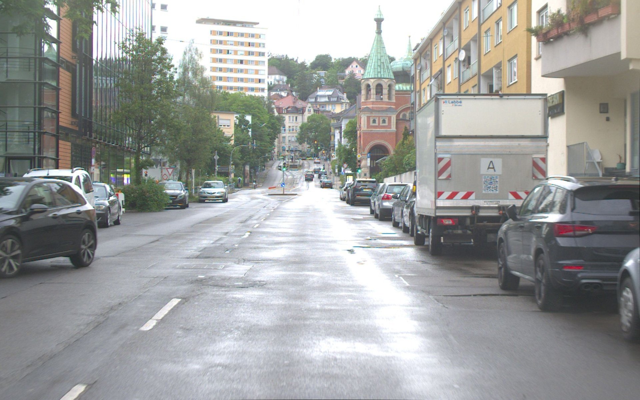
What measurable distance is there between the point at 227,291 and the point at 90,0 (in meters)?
23.6

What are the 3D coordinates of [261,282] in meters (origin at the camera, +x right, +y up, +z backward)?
(-0.81, -1.24, -16.46)

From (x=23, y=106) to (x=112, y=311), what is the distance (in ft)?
130

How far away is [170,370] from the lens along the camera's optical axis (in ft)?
29.7

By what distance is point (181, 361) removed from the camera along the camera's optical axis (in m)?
9.58

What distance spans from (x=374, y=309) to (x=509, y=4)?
53.2m

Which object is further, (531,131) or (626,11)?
(626,11)

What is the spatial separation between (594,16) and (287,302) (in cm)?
1818

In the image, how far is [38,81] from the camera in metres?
52.0

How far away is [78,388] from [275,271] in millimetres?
10018

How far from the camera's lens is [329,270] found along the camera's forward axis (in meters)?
18.2

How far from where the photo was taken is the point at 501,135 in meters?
21.6

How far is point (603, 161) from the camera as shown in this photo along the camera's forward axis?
33.2 meters

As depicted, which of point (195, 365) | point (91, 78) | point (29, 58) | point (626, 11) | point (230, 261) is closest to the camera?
point (195, 365)

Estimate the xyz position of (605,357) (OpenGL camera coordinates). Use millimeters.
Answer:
(2499, -1391, -9917)

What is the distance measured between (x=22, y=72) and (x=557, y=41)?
2587 cm

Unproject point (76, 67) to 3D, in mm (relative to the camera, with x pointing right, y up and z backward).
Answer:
(-11362, 6023, -53787)

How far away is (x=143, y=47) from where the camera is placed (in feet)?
181

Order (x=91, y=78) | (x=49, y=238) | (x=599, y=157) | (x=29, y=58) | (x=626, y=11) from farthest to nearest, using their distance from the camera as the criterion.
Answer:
(x=91, y=78) > (x=29, y=58) > (x=599, y=157) > (x=626, y=11) > (x=49, y=238)

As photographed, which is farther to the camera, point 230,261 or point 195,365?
point 230,261

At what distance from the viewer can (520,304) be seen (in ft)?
46.9

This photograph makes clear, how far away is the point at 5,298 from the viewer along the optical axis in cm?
1373

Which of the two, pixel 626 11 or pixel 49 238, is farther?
pixel 626 11
